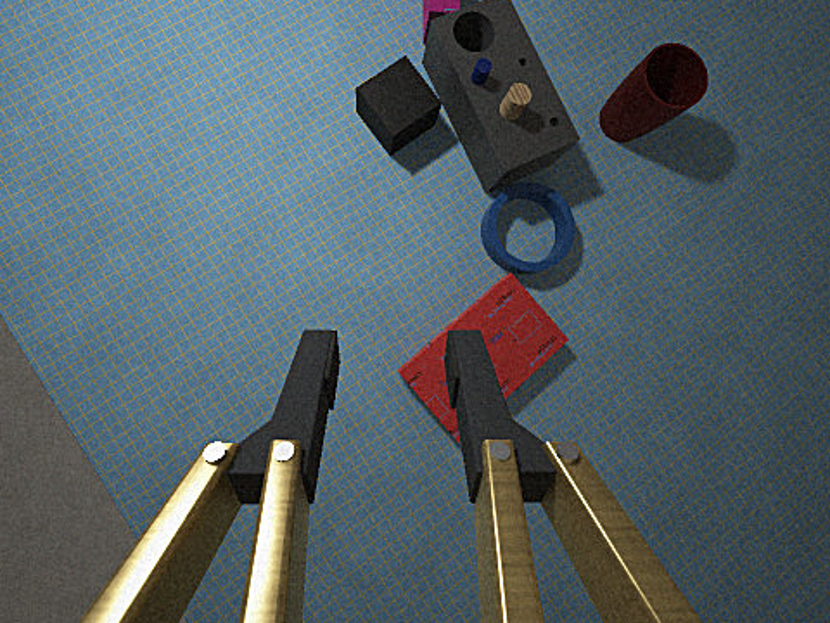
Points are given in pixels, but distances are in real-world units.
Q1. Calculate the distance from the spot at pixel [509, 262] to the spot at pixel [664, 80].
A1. 10.1 inches

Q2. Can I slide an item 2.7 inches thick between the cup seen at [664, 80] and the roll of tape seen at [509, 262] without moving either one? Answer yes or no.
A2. yes

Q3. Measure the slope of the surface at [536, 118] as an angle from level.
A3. 0°

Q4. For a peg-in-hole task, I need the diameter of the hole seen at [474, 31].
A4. 1.7 inches

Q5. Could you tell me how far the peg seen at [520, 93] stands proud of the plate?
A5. 1.0 inches

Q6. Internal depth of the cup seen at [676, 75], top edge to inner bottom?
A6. 3.0 inches

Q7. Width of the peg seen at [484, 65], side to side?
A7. 0.6 inches

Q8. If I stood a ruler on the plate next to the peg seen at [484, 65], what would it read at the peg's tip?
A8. 0.7 inches

